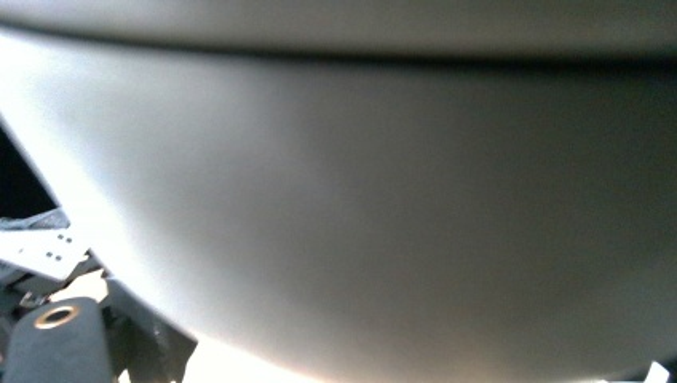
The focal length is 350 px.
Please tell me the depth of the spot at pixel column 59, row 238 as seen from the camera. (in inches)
It's 11.6 inches away.
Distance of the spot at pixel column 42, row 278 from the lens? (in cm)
Close to 28.6 centimetres.
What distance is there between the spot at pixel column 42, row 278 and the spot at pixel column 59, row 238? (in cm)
I'd say 3.4 centimetres.
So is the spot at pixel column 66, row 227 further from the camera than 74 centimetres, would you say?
No.
